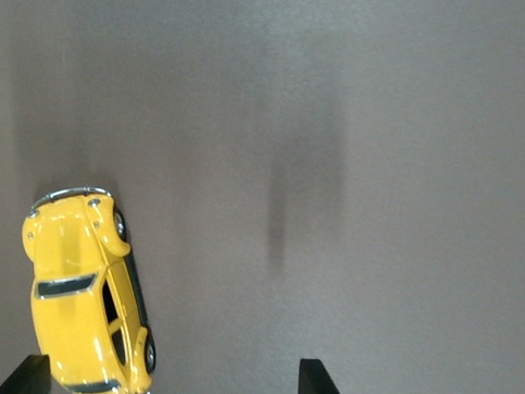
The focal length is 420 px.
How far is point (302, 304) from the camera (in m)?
0.207
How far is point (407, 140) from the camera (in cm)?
18.9
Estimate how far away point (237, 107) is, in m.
0.196
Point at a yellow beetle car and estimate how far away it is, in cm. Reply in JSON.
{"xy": [88, 309], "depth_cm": 18.3}
